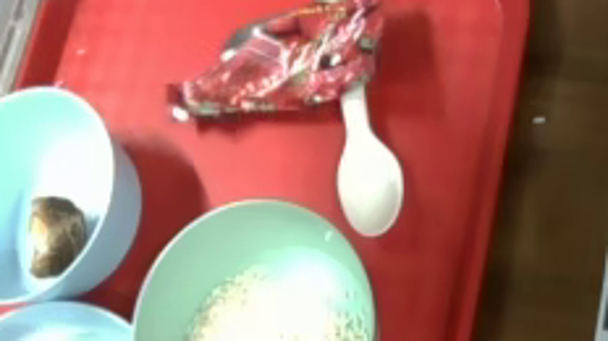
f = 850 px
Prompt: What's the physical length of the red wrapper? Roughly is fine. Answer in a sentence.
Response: A ruler laid along the red wrapper would read about 5 inches.

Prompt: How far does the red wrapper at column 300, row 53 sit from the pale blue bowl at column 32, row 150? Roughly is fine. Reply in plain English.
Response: Straight-line distance, the pale blue bowl at column 32, row 150 to the red wrapper at column 300, row 53: 6 inches.

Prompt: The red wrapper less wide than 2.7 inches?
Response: yep

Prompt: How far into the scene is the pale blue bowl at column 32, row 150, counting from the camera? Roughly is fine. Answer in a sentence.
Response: From the viewpoint of this photo, the pale blue bowl at column 32, row 150 is 18 inches away.

